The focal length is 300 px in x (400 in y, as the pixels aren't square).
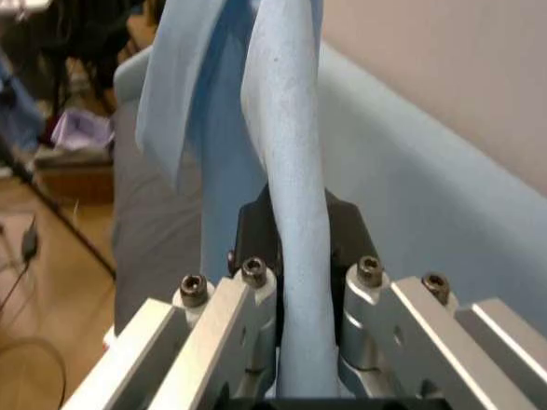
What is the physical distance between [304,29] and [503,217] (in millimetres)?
520

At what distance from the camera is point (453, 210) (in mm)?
547

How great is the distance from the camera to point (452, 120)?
0.666m

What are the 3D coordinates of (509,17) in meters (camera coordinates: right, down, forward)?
(0.412, -0.246, 0.534)

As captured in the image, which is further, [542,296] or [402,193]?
[402,193]

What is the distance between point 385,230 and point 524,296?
0.282m

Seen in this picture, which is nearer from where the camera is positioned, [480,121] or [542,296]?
[542,296]

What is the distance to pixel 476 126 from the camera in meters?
0.621

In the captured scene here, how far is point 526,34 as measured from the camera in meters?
0.516

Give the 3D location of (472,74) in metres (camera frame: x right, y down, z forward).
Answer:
(0.398, -0.196, 0.609)

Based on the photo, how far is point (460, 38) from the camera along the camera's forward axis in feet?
2.031

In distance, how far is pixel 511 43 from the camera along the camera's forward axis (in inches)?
21.27

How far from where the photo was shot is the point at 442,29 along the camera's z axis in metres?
0.648

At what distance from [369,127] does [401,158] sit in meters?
0.110

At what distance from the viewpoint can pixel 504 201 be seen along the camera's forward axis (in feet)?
1.614

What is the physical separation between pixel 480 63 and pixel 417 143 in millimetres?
157

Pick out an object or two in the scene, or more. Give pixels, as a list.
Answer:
- blue fabric (291, 164)
